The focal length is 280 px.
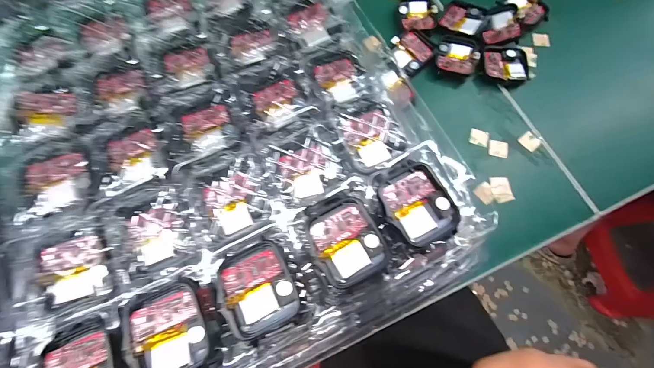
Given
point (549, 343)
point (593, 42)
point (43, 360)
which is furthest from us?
point (549, 343)

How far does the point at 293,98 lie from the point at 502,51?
218 mm

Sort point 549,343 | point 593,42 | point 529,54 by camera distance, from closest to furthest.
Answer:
point 529,54
point 593,42
point 549,343

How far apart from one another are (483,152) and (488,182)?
0.03 metres

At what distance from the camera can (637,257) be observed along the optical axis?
97.2cm

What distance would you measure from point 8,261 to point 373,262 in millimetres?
202

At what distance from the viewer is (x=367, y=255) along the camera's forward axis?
0.15 m

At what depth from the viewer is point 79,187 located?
0.17m

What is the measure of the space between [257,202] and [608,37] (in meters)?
0.46

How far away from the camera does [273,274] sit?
0.15m

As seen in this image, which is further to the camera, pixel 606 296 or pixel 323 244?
pixel 606 296

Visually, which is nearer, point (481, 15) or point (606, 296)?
point (481, 15)

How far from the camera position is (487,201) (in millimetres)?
237

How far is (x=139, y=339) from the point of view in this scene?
141 millimetres

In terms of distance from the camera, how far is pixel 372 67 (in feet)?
0.68

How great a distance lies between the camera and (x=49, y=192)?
0.17m

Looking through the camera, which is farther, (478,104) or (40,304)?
(478,104)

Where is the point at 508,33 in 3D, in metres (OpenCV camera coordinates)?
(0.177, -0.147, 0.271)

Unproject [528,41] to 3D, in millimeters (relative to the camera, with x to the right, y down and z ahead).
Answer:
(205, -144, 282)

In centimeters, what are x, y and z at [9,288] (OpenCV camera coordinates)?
(-17.1, 5.6, 15.0)

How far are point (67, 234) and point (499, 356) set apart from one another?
0.26 m

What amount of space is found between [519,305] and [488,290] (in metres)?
0.11

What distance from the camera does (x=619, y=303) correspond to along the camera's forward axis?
0.89 meters
